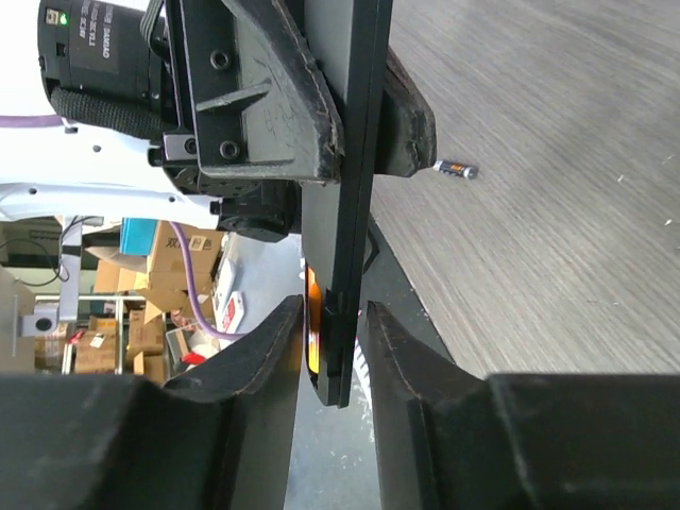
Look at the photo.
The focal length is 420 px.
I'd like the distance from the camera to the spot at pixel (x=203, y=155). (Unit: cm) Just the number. 14.6
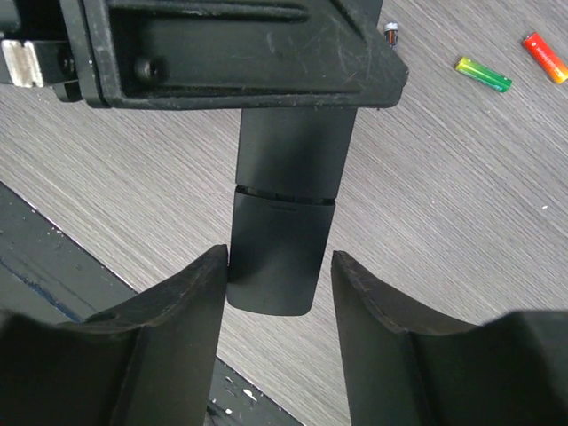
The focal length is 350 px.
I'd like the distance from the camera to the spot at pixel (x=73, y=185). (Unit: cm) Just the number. 29.8
